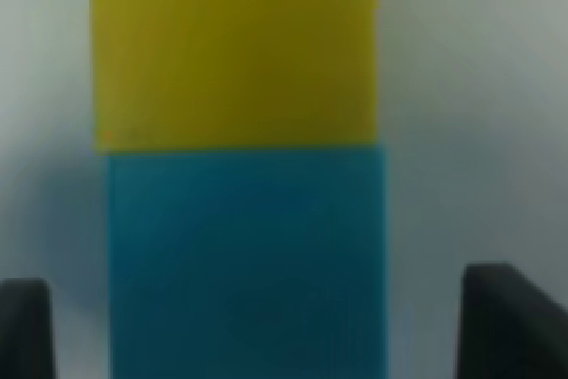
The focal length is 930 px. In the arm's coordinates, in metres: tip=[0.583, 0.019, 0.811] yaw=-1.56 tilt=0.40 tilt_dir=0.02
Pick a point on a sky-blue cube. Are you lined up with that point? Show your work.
Sky-blue cube: pixel (248, 285)
Going straight down, the gripper lands at: (230, 304)
Gap right in the image ≈ 0.002 m
Gap up in the image ≈ 0.002 m
Image right, in the arm's axes = (cos(yaw), sin(yaw)) = (cos(-1.56), sin(-1.56)) = (0.011, -1.000)
Image up, in the arm's axes = (-sin(yaw), cos(yaw)) = (1.000, 0.011)
Move = gap right · image right + gap up · image up = 0.002 · (0.011, -1.000) + 0.002 · (1.000, 0.011) = (0.002, -0.002) m
Target = tip + move = (0.583, 0.019) + (0.002, -0.002) = (0.585, 0.017) m
Distance to move = √(0.002² + (-0.002)²) = 0.003 m
Lined up (within 0.02 m)? 0.003 < 0.02, so yes
